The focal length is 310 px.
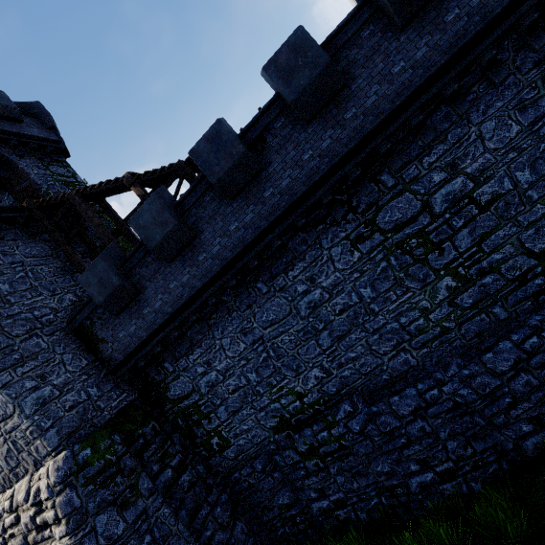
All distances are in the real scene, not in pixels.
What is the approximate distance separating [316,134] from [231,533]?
13314mm

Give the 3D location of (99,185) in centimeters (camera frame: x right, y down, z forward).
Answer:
(-707, -352, 1242)

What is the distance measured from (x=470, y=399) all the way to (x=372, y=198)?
21.1 ft

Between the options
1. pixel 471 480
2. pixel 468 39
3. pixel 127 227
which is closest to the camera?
pixel 468 39

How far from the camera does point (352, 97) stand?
837 centimetres

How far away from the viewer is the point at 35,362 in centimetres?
1006

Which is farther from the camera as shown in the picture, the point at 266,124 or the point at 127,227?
the point at 127,227

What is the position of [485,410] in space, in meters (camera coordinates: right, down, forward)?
(6.00, 3.92, 8.69)

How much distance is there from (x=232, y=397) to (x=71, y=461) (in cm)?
517

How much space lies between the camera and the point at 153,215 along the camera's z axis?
9.58 m

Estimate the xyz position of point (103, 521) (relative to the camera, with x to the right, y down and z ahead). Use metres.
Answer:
(-4.58, 6.77, 7.98)

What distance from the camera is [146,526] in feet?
27.1

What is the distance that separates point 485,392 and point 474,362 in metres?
0.82

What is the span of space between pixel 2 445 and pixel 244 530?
28.9 feet

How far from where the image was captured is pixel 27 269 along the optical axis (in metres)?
12.0

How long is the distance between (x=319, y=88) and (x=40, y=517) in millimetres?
14683

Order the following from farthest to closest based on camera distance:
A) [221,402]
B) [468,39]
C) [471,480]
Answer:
[221,402], [471,480], [468,39]

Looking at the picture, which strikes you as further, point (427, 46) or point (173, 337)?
point (173, 337)

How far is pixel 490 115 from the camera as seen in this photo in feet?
27.0

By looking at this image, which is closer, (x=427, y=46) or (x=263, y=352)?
(x=427, y=46)

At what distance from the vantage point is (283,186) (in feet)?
29.9

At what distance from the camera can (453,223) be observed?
8814mm

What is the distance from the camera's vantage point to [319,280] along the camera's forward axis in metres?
9.86
